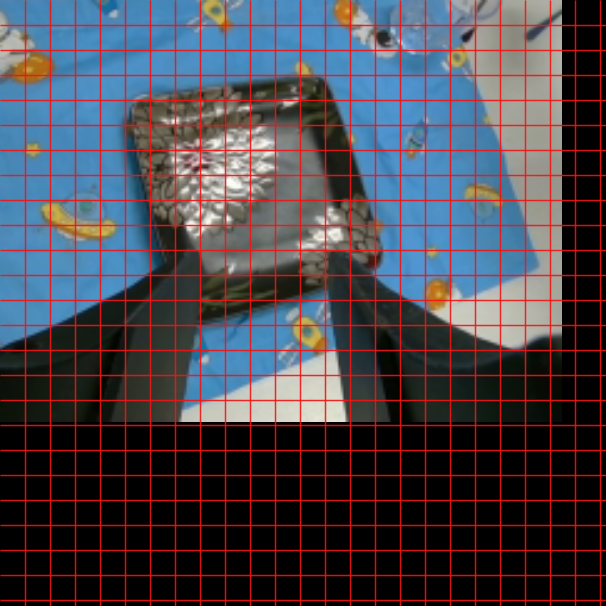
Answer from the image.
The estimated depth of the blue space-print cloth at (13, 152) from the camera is 36.2 centimeters.
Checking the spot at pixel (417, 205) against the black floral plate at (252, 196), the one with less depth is the black floral plate at (252, 196).
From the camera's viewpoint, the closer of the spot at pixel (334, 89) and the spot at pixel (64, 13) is the spot at pixel (64, 13).
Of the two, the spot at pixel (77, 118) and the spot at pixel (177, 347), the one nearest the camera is the spot at pixel (177, 347).
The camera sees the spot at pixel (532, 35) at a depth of 59.4 centimeters.
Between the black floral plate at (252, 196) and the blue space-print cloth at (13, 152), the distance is 19.3 centimeters.
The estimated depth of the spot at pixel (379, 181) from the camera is 47.0 centimeters.
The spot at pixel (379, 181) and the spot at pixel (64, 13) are 32.5 centimeters apart.
